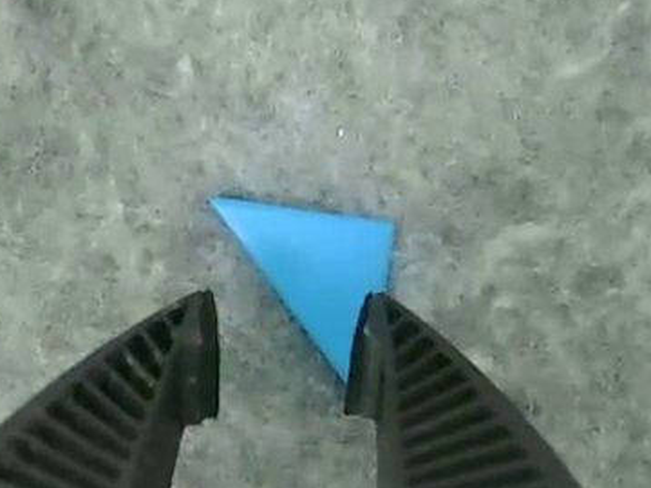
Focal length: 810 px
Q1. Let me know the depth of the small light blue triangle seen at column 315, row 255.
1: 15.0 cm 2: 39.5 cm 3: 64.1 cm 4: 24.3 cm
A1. 1

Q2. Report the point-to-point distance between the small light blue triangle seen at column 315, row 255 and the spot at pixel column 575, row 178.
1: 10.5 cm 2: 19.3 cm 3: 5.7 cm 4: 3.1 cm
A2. 3

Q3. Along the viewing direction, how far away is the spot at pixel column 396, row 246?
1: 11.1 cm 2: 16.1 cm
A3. 2

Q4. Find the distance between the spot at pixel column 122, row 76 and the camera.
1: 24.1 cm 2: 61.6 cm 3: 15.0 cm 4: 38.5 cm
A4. 3

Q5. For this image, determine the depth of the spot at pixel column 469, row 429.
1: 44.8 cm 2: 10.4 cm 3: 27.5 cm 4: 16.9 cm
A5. 2

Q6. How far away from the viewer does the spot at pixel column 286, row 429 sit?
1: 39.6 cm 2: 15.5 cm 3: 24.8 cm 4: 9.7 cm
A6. 2

